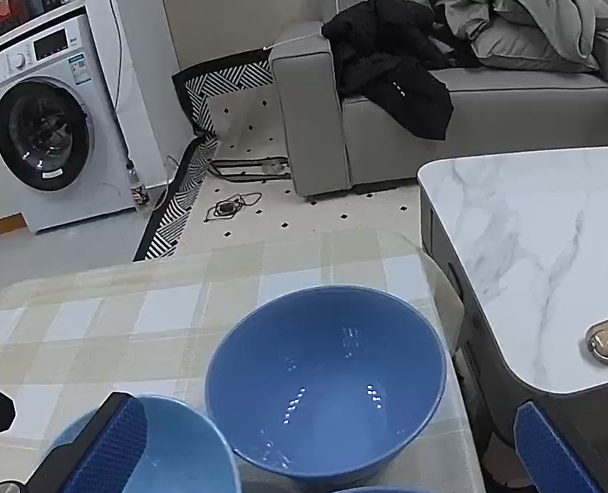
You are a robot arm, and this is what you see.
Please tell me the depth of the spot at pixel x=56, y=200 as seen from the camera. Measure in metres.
Its depth is about 1.885 metres.
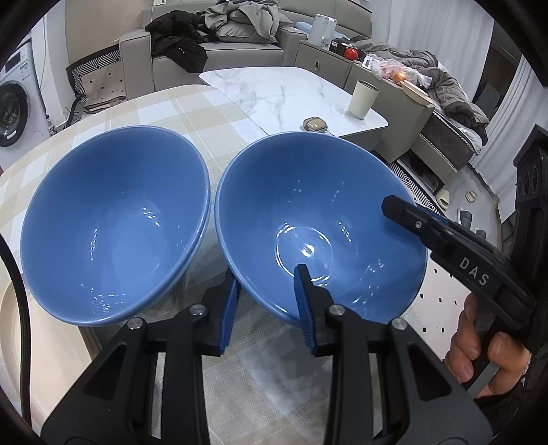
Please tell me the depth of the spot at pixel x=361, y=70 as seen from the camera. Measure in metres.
Its depth is about 1.158 metres.
